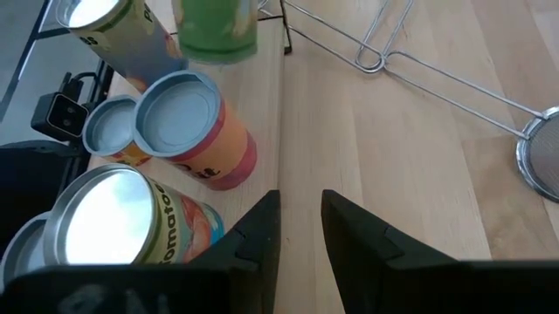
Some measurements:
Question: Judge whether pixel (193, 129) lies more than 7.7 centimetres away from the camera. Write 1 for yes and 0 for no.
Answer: 1

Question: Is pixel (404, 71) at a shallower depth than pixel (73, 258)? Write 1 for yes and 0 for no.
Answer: 0

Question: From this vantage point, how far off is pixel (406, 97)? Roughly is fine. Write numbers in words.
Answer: Twenty-nine centimetres

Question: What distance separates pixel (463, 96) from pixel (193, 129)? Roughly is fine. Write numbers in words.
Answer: Twenty-six centimetres

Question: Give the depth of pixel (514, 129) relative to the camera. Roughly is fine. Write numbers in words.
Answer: Twenty-five centimetres

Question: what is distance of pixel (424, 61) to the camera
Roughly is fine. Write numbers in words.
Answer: Thirty centimetres

